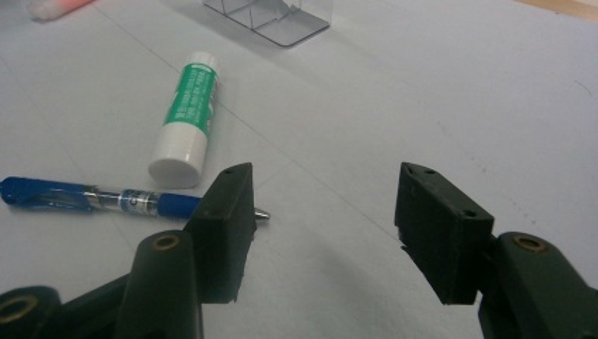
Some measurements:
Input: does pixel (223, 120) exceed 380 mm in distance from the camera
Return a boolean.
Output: False
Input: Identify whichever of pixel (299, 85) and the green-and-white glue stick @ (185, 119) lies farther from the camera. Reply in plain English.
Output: pixel (299, 85)
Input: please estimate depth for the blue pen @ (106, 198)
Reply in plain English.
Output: 153 mm.
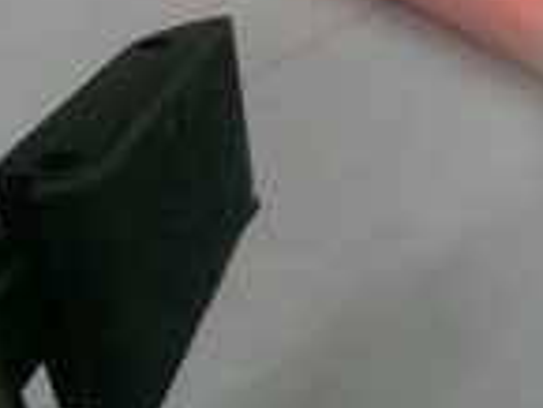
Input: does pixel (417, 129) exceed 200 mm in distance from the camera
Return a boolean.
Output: False
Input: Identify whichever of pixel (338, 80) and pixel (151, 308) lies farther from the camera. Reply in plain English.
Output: pixel (338, 80)
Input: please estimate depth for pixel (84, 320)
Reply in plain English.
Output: 83 mm.
